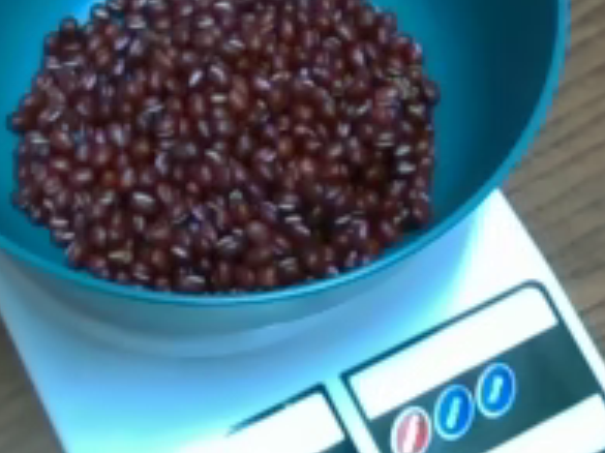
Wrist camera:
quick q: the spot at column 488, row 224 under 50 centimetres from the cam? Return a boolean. True
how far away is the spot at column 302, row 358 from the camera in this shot 29.3 centimetres.
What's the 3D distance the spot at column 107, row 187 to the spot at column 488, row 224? 11.7 centimetres.
